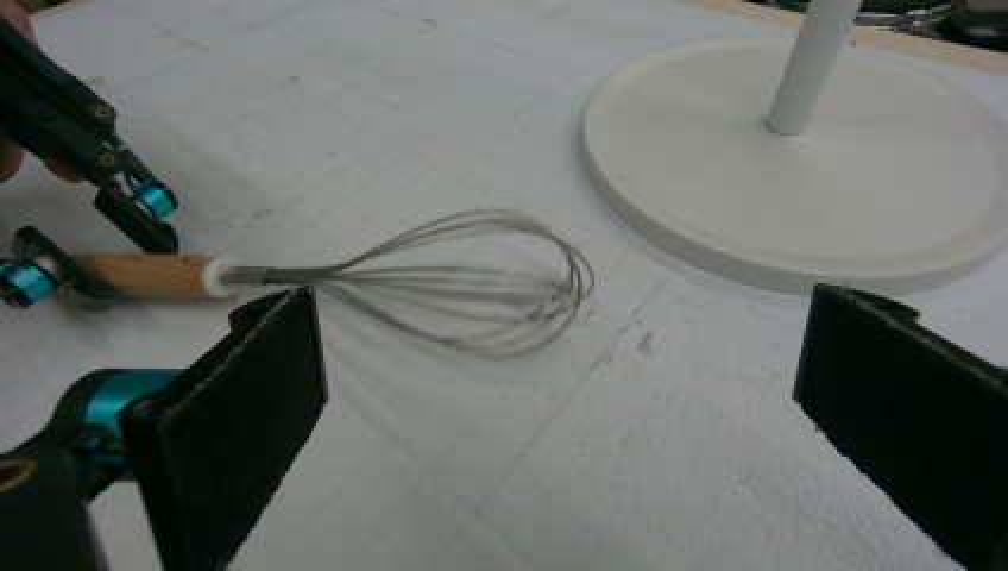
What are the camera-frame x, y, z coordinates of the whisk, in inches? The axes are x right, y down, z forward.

-0.3, 0.4, 8.4

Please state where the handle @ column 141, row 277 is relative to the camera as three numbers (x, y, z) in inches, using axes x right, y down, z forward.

-6.1, -0.1, 8.6

